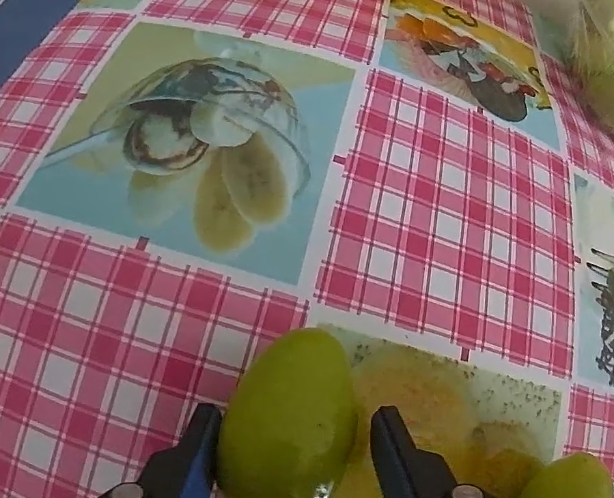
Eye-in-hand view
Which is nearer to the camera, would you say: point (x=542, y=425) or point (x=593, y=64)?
Point (x=542, y=425)
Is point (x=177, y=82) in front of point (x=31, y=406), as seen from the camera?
No
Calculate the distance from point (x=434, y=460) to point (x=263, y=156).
~125 millimetres
